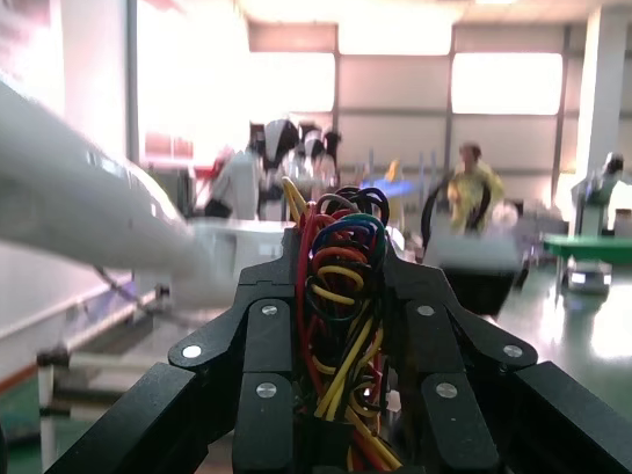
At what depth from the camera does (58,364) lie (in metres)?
1.10

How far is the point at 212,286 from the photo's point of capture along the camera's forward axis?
1.879 feet

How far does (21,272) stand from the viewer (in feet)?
9.99

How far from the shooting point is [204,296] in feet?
1.89

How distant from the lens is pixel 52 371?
3.712 feet

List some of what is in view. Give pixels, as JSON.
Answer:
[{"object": "green bench", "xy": [618, 249]}]

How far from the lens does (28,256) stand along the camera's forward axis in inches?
122.03

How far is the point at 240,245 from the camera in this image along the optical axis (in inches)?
23.16
